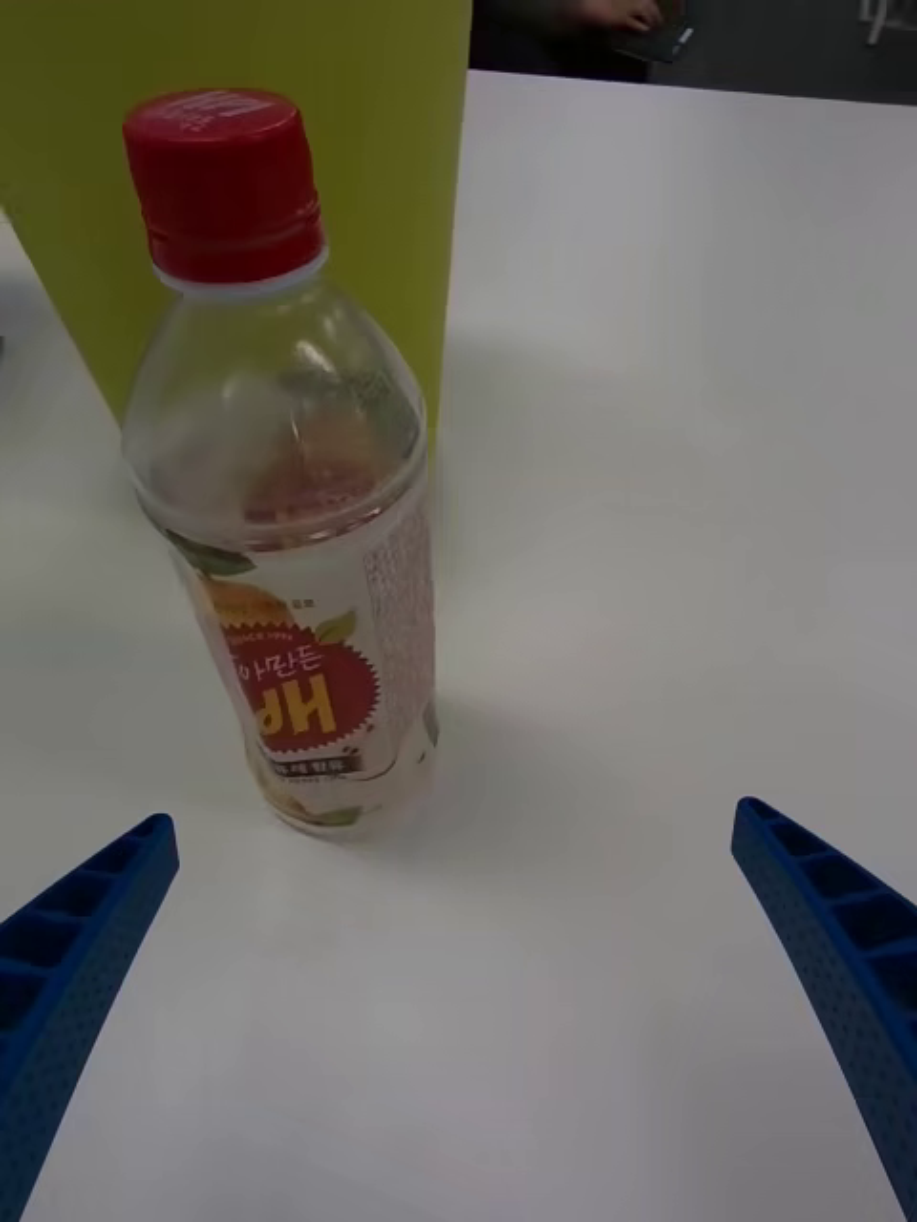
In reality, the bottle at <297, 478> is 63 millimetres wide.
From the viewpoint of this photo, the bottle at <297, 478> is 148 millimetres away.
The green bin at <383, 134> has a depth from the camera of 246 millimetres.
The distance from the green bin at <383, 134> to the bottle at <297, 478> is 165 millimetres.
